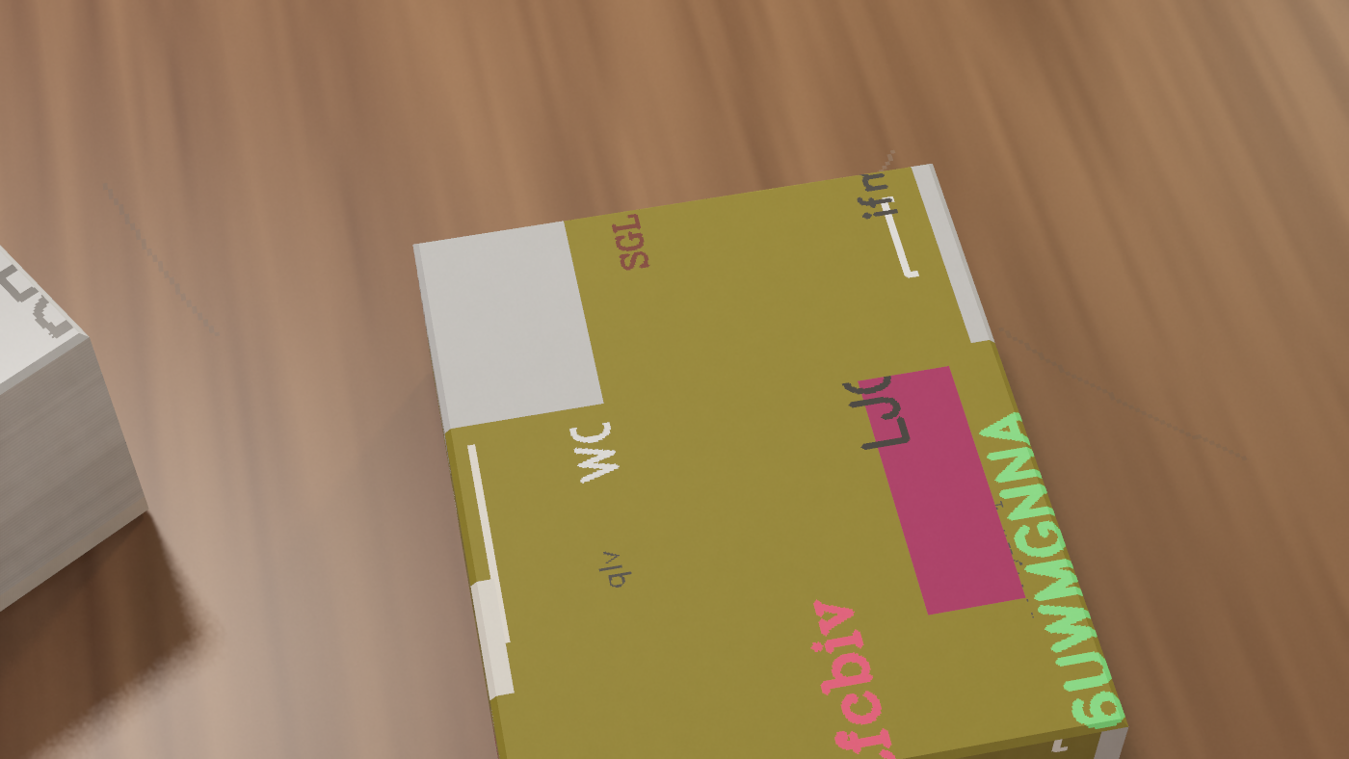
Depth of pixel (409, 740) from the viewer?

30.1 centimeters

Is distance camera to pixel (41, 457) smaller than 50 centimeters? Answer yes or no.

Yes

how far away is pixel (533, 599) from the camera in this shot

28.0 centimeters

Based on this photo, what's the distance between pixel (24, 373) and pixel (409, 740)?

6.7 centimeters

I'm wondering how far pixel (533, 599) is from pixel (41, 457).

6.8 centimeters

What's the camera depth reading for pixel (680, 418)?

29.5 centimeters

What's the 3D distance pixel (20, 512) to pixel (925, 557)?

11.6 centimeters

